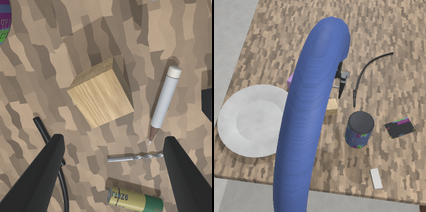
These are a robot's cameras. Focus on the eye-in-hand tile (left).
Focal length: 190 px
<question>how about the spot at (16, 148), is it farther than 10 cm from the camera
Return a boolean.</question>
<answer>true</answer>
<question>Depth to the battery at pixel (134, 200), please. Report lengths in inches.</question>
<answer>about 9.1 in</answer>
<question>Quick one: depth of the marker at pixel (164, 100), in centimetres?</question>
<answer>about 17.2 cm</answer>
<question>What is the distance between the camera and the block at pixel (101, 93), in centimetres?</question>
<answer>about 14.2 cm</answer>
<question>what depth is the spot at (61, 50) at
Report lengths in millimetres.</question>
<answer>about 167 mm</answer>
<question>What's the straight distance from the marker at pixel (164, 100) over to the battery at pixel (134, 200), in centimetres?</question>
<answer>about 13.8 cm</answer>
